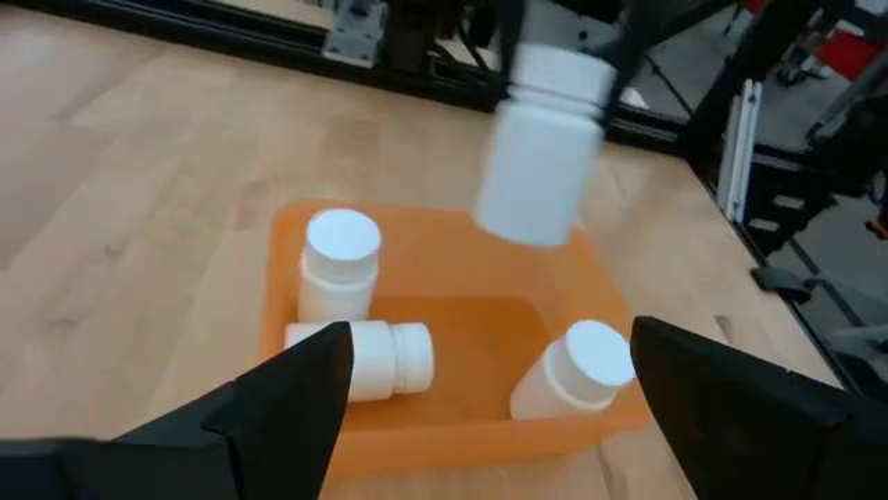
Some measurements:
(1) is the orange basket at (497, 293) left or right of the bottle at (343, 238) in this picture?
Solution: right
(2) quick depth q: does the orange basket at (497, 293) need to go farther from the cam or closer to the cam to get to the bottle?
Solution: closer
